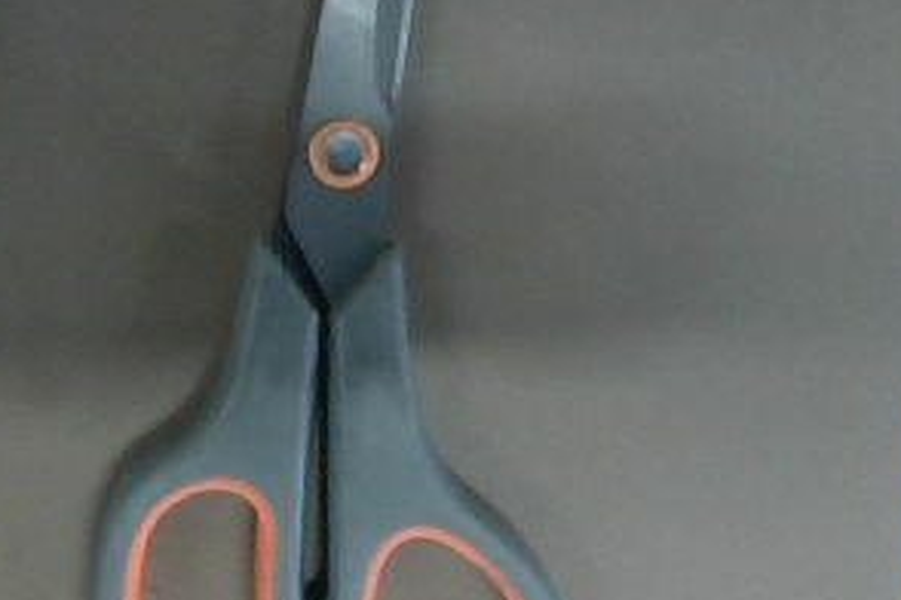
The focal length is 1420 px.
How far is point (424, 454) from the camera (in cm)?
22.5
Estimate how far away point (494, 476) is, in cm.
23.7
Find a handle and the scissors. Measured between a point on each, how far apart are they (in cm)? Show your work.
Handle: at (240, 448), depth ≈ 22.1 cm
Scissors: at (314, 378), depth ≈ 22.2 cm
Gap across the image ≈ 1.6 cm
Depth gap = 22.2 − 22.1 = 0.1 cm
Straight-line distance = √(gap across the image² + depth gap²) = √(1.6² + 0.1²) = 1.6 cm
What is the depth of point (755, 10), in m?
0.223
